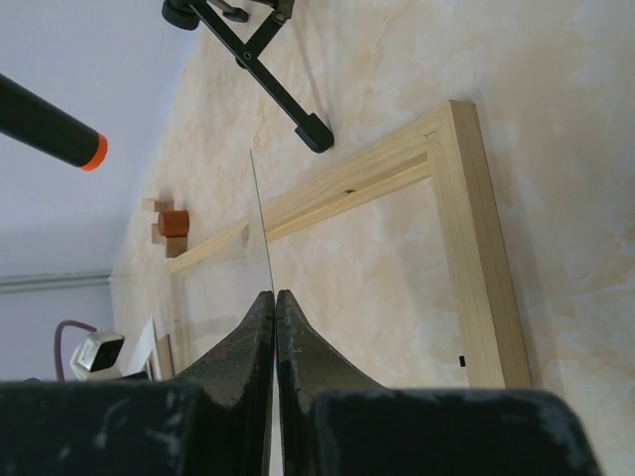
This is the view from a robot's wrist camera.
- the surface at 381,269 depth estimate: 22cm.
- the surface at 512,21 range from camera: 16cm.
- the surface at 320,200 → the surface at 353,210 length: 2cm.
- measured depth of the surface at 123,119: 57cm.
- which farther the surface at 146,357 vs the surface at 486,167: The surface at 146,357.
